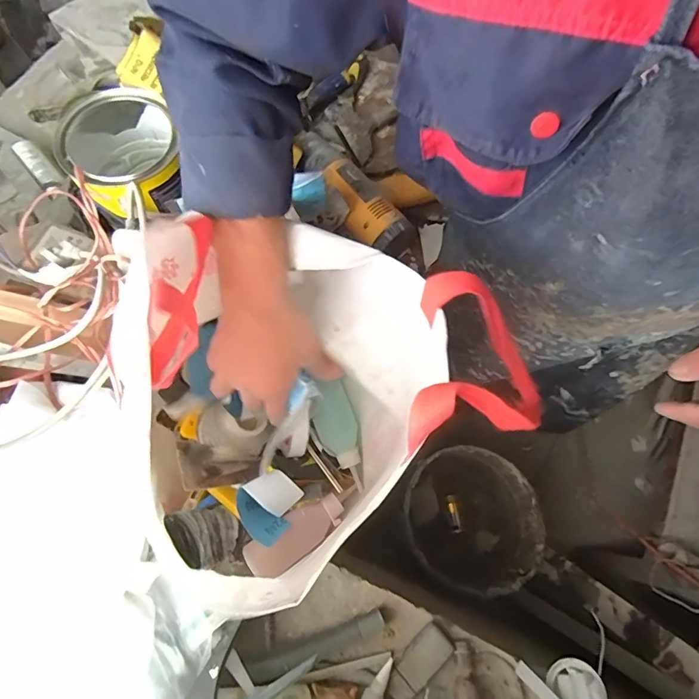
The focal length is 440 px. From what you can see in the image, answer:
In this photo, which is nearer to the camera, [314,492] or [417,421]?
[417,421]

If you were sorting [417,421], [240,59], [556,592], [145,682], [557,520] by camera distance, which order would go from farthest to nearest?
[557,520] > [556,592] > [145,682] > [240,59] > [417,421]

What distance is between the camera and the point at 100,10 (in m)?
0.78

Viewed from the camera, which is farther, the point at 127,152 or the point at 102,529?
the point at 127,152

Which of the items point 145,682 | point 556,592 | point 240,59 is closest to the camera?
point 240,59

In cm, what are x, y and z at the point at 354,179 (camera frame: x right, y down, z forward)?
(0.7, -24.0, 61.9)

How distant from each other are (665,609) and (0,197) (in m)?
1.36

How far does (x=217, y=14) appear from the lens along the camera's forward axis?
0.25 meters

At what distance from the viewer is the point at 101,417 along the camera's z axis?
43.7cm

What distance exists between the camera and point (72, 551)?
0.43m

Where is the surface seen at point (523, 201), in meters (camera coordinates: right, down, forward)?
(0.120, -0.102, 0.303)

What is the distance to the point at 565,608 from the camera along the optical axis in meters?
0.91

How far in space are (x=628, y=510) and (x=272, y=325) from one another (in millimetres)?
1279

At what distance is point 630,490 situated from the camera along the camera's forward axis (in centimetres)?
125.2

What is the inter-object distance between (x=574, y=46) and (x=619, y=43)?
0.063 feet

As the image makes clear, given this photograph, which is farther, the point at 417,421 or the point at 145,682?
the point at 145,682

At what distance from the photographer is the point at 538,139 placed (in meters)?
0.24

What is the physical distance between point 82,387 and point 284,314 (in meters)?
0.22

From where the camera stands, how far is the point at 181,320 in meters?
0.29

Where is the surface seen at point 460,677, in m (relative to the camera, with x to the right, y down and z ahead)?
(0.134, 0.396, 0.528)

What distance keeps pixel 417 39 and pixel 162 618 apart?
0.56m

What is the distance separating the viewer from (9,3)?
1.61m

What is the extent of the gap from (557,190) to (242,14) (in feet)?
0.70
